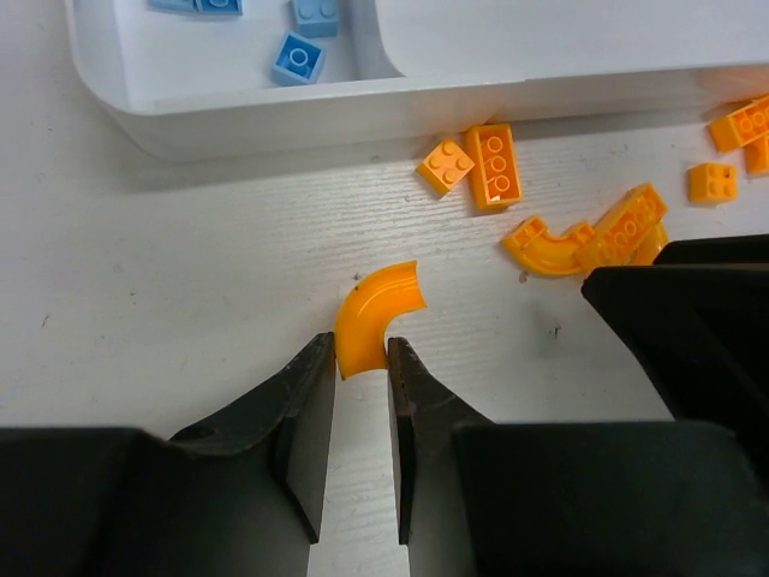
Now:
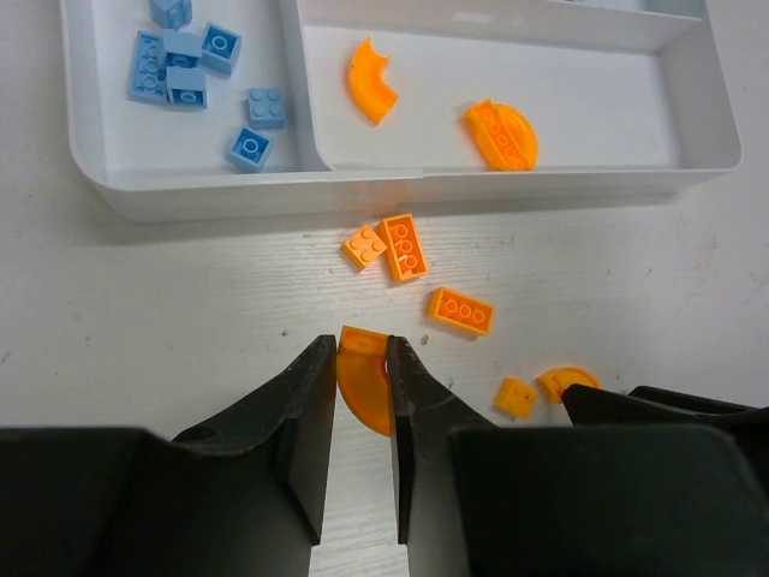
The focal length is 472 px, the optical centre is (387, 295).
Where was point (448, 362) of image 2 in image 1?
[554, 302]
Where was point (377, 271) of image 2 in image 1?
[462, 195]
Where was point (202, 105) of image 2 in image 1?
[237, 10]
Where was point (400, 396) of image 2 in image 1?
on the gripper
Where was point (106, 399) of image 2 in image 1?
[161, 364]
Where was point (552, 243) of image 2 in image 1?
[676, 148]
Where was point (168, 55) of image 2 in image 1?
out of view
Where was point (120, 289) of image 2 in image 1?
[164, 236]
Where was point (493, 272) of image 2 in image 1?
[603, 189]
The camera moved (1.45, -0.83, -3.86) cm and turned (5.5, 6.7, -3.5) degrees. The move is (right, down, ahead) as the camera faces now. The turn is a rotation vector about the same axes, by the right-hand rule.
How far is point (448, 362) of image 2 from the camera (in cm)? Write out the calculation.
Match in image 1: (554, 302)
Lens distortion: small
Corrected for the turn = (554, 302) rotated by (-5.5, -6.7, 3.5) degrees = (493, 355)
Shift in x = 493 - 448 = 45 px
Pixels from centre = 493 - 387 = 106 px
Depth = (focal length * move right - pixels from centre * move ahead) / shift = (472 * 1.45 - 106 * (-3.86)) / 45 = (684.4 - (-409.16)) / 45 = 1093.56 / 45 = 24.3 cm
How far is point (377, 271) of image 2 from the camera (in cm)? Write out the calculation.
Match in image 1: (462, 195)
Lens distortion: small
Corrected for the turn = (462, 195) rotated by (-5.5, -6.7, 3.5) degrees = (410, 245)
Shift in x = 410 - 377 = 33 px
Pixels from centre = 410 - 387 = 23 px
Depth = (focal length * move right - pixels from centre * move ahead) / shift = (472 * 1.45 - 23 * (-3.86)) / 33 = (684.4 - (-88.78)) / 33 = 773.18 / 33 = 23.4 cm
